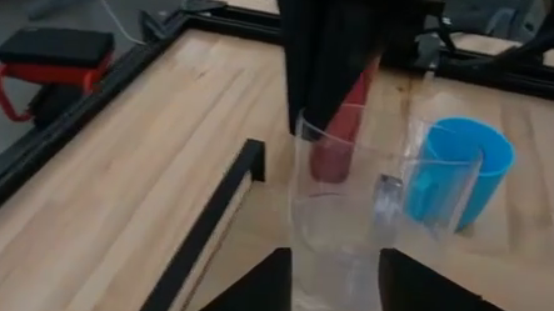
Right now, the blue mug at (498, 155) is 364 millimeters from the gripper tips.
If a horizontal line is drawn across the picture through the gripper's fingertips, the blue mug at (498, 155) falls above it.
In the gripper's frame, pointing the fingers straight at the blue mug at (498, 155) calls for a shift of 187 millimeters right and 42 millimeters down.
